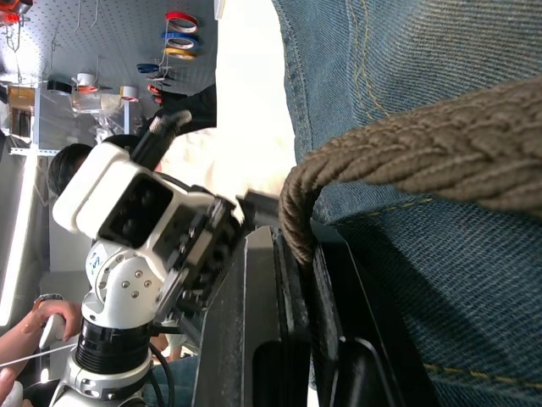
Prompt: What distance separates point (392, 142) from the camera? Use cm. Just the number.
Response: 6.1

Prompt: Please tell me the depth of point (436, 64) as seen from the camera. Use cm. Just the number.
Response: 8.1

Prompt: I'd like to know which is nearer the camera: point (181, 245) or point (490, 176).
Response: point (490, 176)

